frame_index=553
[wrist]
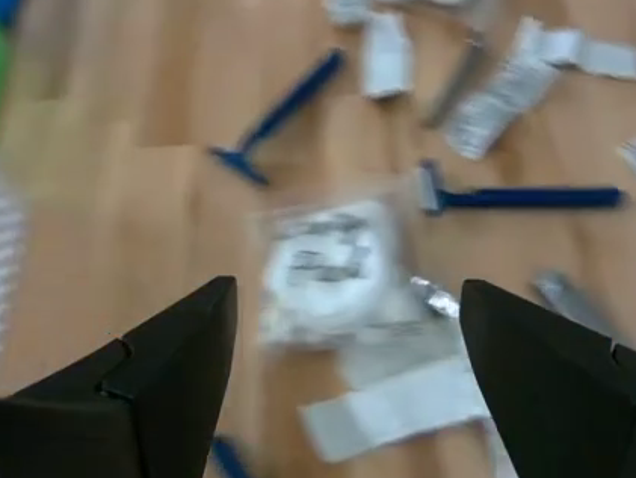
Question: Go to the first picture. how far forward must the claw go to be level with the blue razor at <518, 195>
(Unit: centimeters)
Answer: around 17.0 centimetres

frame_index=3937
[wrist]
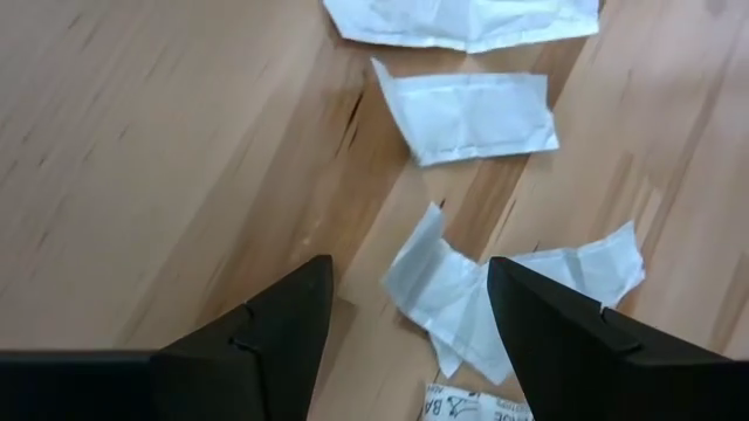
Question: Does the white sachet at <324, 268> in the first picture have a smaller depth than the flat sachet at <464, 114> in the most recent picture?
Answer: no

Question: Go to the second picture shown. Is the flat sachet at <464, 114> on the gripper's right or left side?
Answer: right

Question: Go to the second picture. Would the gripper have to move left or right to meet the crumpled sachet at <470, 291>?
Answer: right

